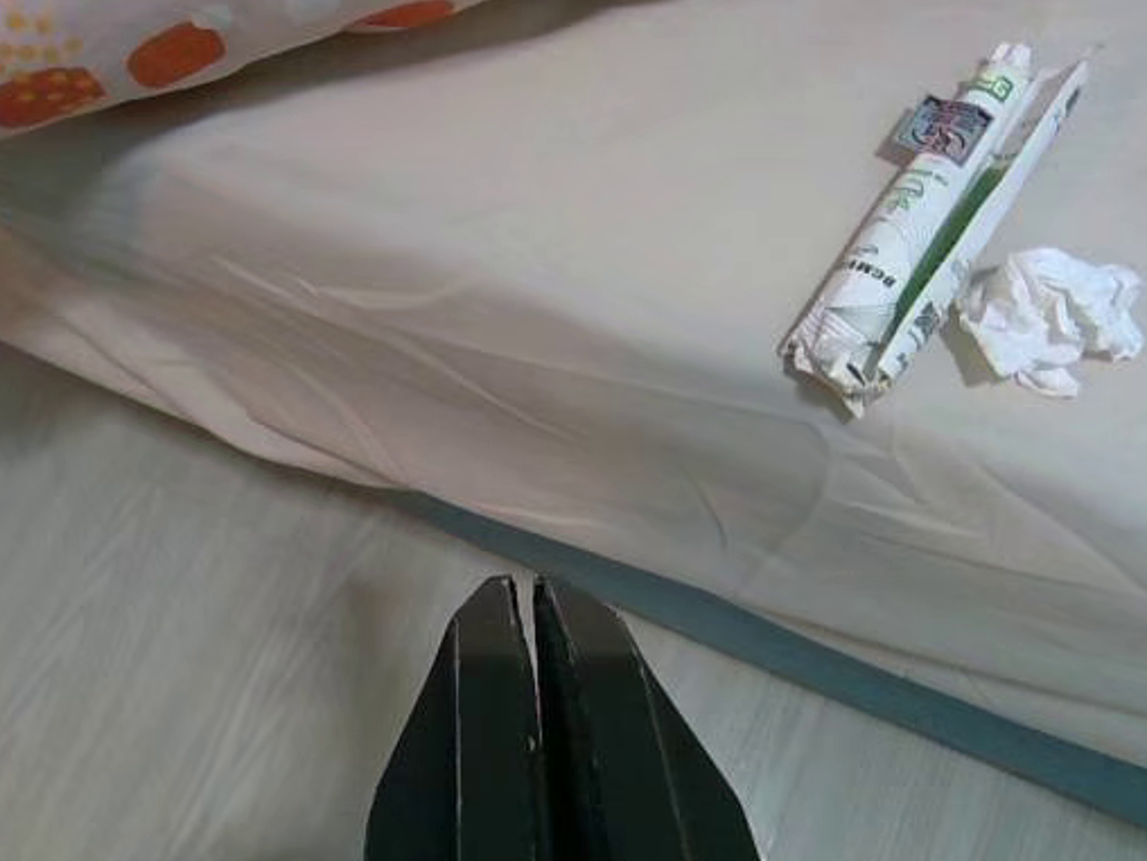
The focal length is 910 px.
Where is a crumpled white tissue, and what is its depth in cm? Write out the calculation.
Location: (1048, 312)
Opposite edges: (1031, 389), (1067, 253)
Span in pixels = sqrt((1067 - 1031)^2 + (389 - 253)^2) = 141 px
Physical span: about 4.2 cm
Distance from the camera = focal length * physical span / span in pixels = 910 * 4.2 / 141 = 27.1 cm
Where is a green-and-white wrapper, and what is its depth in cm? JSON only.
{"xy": [933, 213], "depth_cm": 27.8}
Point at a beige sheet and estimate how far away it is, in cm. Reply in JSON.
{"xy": [468, 206], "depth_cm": 30.9}
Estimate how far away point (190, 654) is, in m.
0.705
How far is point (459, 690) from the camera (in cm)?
7.9
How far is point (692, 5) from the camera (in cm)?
32.3
